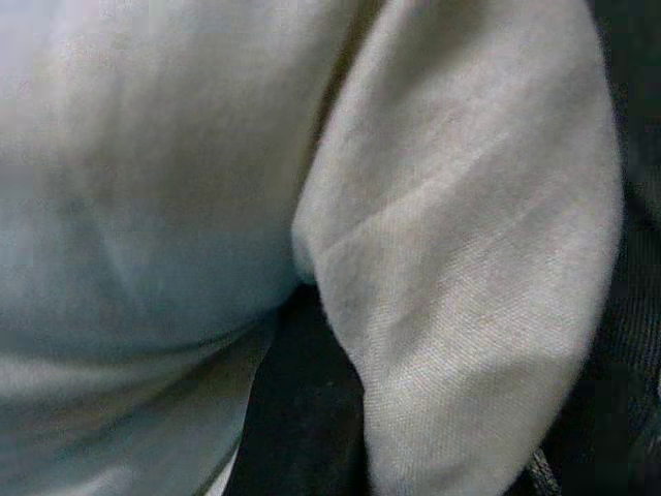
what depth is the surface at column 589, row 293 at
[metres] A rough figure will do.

That's 0.06m.

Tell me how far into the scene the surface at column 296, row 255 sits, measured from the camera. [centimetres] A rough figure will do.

6cm, roughly.

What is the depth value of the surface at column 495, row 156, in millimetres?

It's 55mm away.

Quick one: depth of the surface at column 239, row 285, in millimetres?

It's about 66mm away.

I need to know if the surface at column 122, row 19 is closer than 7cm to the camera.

Yes.

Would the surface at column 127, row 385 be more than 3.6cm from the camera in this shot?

Yes.

